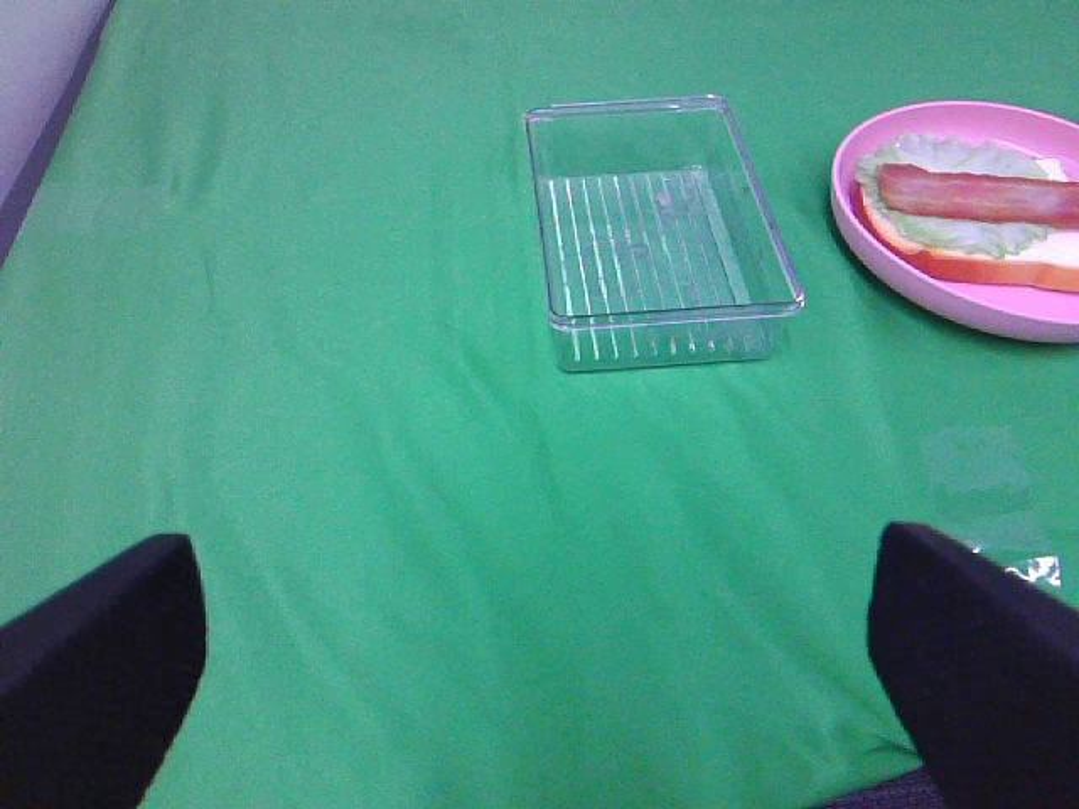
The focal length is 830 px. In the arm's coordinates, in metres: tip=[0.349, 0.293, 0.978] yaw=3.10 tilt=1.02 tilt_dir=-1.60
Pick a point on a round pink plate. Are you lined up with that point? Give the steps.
Round pink plate: at (1024, 312)
Spot straight below the gripper: below the image
Offset right in the image ≈ 0.263 m
Offset up in the image ≈ 0.251 m
Image right, in the arm's axes = (cos(yaw), sin(yaw)) = (cos(3.10), sin(3.10)) = (-0.999, 0.042)
Image up, in the arm's axes = (-sin(yaw), cos(yaw)) = (-0.042, -0.999)
Move = offset right × image right + offset up × image up = 0.263 × (-0.999, 0.042) + 0.251 × (-0.042, -0.999) = (-0.273, -0.240) m
New position = tip + move = (0.349, 0.293) + (-0.273, -0.240) = (0.076, 0.053) m
Length of the move = √((-0.273)² + (-0.240)²) = 0.363 m
Lined up (within 0.02 m)? 0.363 ≥ 0.02, so no
